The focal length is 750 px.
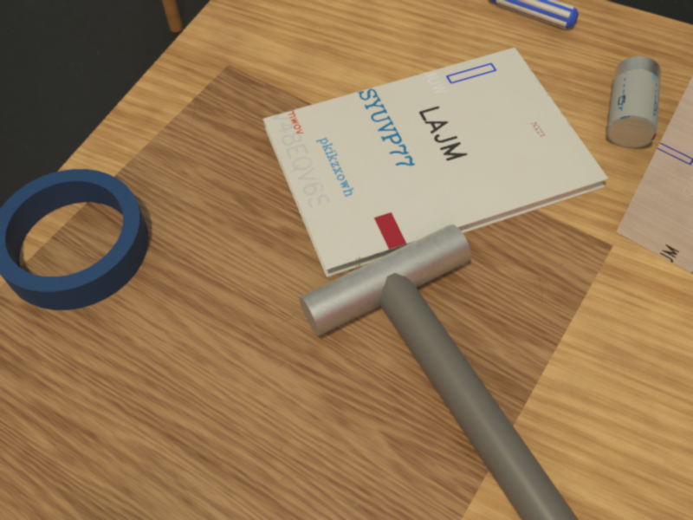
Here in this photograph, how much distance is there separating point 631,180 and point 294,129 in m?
0.244

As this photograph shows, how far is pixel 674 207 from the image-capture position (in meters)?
0.459

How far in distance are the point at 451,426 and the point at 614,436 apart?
0.093 meters

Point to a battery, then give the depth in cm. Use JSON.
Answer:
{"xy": [634, 102], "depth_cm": 52.7}

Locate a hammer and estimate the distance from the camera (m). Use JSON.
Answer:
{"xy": [441, 360], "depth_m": 0.433}

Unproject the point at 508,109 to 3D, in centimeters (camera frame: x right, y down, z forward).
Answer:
(11.9, -11.1, 55.7)

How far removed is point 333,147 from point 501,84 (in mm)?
140

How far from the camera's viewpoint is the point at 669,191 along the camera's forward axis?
453 millimetres

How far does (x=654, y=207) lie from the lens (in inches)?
18.48

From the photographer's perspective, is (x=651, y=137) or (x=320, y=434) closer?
(x=320, y=434)

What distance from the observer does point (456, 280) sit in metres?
0.491

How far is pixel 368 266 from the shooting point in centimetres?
46.9

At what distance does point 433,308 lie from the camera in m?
0.480

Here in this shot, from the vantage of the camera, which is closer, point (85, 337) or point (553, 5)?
point (85, 337)

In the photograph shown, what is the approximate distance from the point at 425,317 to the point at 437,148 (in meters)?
0.146

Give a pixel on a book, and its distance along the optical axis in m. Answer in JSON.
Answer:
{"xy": [428, 158], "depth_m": 0.533}

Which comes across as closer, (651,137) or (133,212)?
(133,212)

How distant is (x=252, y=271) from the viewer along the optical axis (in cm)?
49.8

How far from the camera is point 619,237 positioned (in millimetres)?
506

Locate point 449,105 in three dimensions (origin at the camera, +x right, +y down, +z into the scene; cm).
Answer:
(7.6, -11.5, 56.0)
